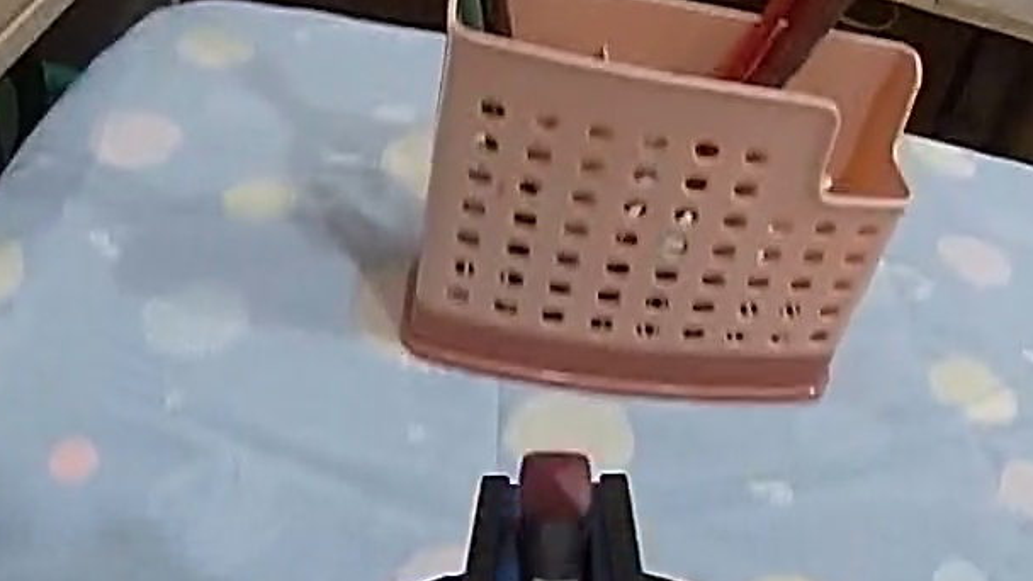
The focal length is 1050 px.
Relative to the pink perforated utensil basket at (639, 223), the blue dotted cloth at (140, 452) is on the left in the image.
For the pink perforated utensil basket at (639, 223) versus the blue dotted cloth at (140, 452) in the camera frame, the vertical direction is up.
